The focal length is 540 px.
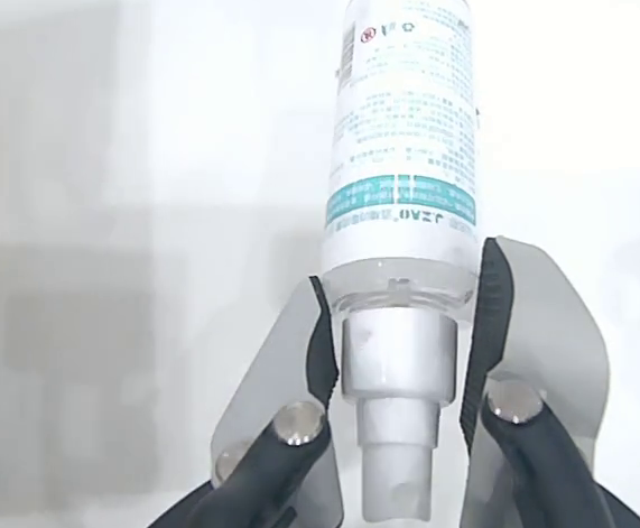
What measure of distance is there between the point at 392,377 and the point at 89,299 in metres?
0.195

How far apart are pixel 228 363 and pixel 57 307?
8.3 cm

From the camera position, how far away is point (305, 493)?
8.4cm

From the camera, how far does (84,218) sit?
26.4 centimetres

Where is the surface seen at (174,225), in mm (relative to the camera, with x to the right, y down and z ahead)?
(-63, -15, 252)

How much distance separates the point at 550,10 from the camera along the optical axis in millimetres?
218

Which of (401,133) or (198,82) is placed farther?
(198,82)

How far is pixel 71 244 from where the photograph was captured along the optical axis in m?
0.264

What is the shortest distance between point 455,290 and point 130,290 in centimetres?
18.4

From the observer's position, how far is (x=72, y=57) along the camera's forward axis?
0.902 feet

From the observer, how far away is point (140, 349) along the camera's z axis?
0.250m

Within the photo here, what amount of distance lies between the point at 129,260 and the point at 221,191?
50 millimetres

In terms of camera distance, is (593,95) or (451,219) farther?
(593,95)

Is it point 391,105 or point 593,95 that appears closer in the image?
point 391,105

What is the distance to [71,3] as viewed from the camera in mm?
279

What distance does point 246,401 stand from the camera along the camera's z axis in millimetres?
96

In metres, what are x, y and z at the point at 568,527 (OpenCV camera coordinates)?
(0.031, 0.034, 0.064)

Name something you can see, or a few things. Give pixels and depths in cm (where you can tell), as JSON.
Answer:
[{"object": "white spray bottle", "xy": [404, 138]}, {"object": "white table", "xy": [170, 5], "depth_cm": 26.5}]
